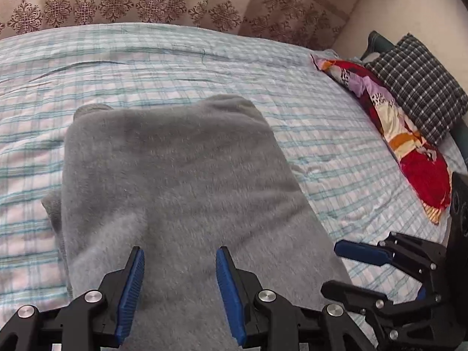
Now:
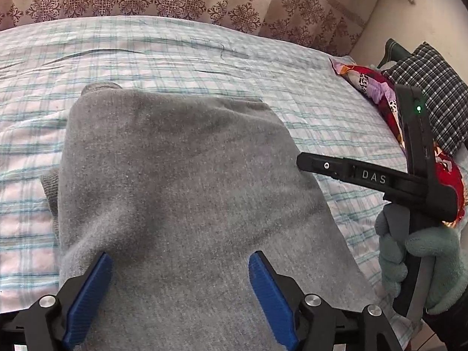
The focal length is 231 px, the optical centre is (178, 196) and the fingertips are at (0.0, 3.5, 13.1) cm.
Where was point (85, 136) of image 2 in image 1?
[85, 157]
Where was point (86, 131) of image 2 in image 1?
[85, 151]
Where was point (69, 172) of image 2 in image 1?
[73, 189]
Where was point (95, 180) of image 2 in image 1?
[98, 195]
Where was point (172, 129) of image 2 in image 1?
[162, 143]
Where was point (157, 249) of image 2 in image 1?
[158, 248]
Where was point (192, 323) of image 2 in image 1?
[193, 315]
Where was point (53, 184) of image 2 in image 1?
[53, 203]
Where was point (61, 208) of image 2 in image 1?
[67, 221]
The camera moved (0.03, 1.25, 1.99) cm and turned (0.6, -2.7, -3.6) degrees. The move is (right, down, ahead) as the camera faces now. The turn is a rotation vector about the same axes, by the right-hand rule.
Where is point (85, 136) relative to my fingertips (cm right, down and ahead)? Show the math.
Same point in image 1: (85, 157)
Lens distortion: too large to triangulate
Estimated depth ~ 14.6 cm
Right of the camera ~ -6.4 cm
Down from the camera ~ -4.1 cm
Offset = (right, down, depth) - fingertips = (-6.4, -4.1, 14.6) - (0.0, 3.5, 13.1) = (-6.4, -7.6, 1.5) cm
Between the fingers? no
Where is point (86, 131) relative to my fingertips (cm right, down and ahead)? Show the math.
Same point in image 1: (85, 151)
Lens distortion: too large to triangulate
Estimated depth ~ 14.8 cm
Right of the camera ~ -6.4 cm
Down from the camera ~ -4.5 cm
Offset = (right, down, depth) - fingertips = (-6.4, -4.5, 14.8) - (0.0, 3.5, 13.1) = (-6.4, -8.0, 1.7) cm
Between the fingers? no
